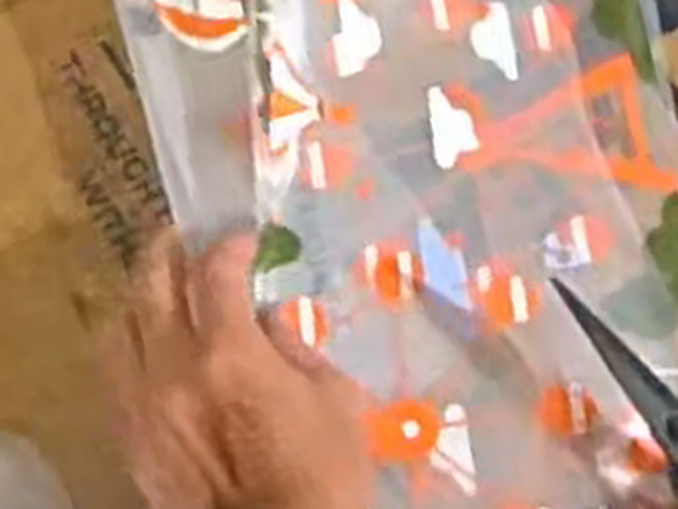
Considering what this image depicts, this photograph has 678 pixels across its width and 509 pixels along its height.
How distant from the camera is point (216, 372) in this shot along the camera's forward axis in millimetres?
574

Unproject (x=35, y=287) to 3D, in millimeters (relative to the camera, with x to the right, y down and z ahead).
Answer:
(-128, 14, 679)

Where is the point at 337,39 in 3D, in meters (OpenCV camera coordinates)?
(0.000, -0.095, 0.705)

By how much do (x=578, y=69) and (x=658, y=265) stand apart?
3.71 inches

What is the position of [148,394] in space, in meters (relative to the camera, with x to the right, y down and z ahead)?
(-0.071, 0.052, 0.596)

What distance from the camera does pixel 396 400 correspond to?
0.659 m

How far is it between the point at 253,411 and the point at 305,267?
118 mm

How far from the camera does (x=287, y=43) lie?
68.9cm

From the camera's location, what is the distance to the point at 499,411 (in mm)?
655

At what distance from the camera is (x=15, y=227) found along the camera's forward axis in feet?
2.257

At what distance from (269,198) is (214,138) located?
1.58 inches

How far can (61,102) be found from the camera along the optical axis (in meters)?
0.705

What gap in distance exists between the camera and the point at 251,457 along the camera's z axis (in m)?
0.567

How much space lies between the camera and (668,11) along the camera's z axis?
70.6 cm

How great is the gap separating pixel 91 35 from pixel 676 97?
26.0 centimetres

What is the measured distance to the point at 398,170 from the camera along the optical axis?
27.13 inches

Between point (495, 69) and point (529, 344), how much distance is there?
0.125 metres
